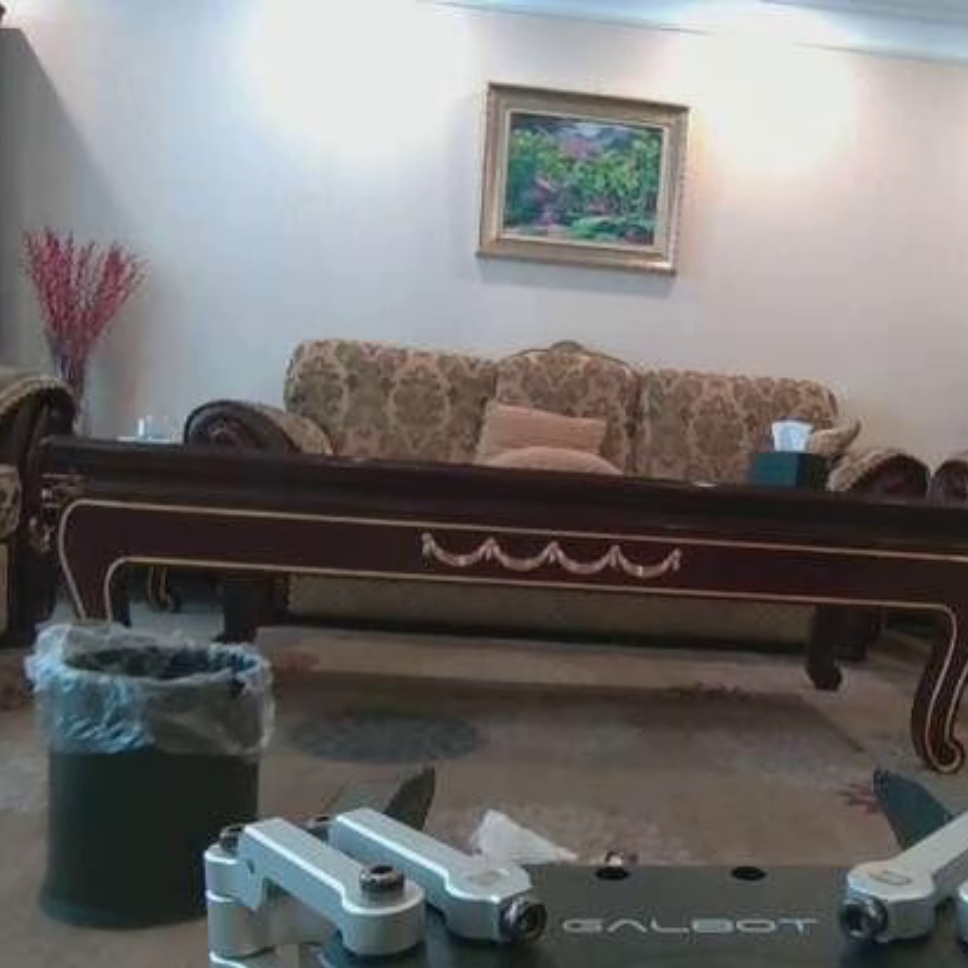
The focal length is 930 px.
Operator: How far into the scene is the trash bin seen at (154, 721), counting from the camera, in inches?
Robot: 36.5in
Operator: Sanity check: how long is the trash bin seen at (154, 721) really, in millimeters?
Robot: 344mm
